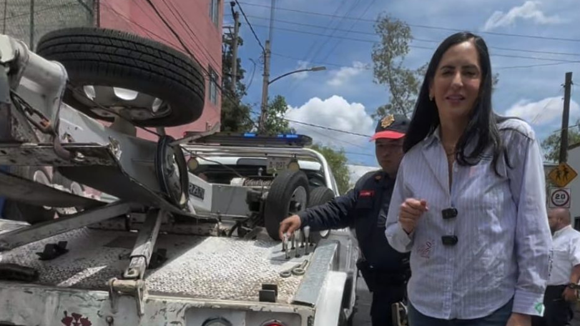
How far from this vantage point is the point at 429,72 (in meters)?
2.03

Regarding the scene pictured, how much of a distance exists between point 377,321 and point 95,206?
1.78 m

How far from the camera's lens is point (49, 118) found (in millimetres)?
2366

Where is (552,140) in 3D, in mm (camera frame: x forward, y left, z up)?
(39047, -18293, 1542)

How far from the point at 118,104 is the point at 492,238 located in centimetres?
214

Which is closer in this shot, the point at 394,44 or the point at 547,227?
the point at 547,227

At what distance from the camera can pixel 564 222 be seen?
6.01m

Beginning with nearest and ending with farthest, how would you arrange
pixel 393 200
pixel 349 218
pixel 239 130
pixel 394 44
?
pixel 393 200
pixel 349 218
pixel 394 44
pixel 239 130

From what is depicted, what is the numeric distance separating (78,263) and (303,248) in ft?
3.90

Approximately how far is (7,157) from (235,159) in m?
3.37

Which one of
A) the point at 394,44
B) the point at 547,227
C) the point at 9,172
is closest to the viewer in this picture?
the point at 547,227

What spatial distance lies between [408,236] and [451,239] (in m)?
0.20

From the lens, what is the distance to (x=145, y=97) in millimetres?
3061

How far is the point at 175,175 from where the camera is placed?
3.23m

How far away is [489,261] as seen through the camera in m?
1.77

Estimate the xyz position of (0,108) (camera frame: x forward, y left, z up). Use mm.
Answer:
(2129, 1100, 208)

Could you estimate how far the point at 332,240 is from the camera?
3489 millimetres

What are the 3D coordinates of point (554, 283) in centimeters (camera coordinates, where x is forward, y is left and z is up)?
(541, -254, -116)

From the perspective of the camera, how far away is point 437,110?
6.81 feet

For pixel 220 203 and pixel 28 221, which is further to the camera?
pixel 220 203

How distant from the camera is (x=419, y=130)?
212cm

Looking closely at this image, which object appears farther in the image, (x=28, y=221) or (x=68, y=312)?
(x=28, y=221)

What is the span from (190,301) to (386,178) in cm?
157
